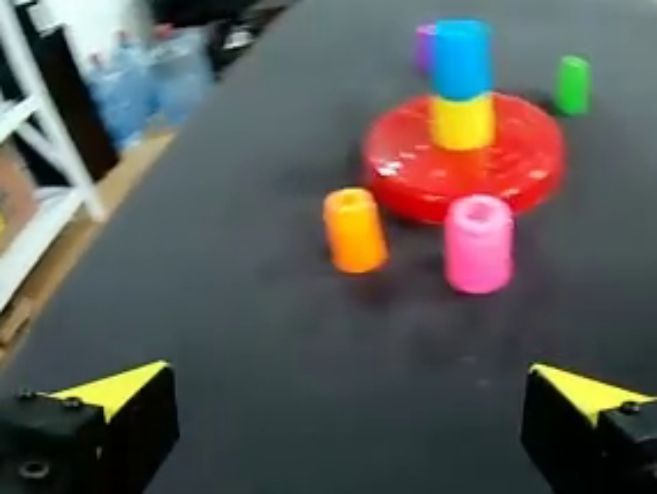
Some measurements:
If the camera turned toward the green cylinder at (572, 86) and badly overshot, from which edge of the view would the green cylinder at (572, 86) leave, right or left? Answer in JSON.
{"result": "left"}
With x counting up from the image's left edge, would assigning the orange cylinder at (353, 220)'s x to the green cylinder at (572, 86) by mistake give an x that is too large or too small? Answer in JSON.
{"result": "too small"}
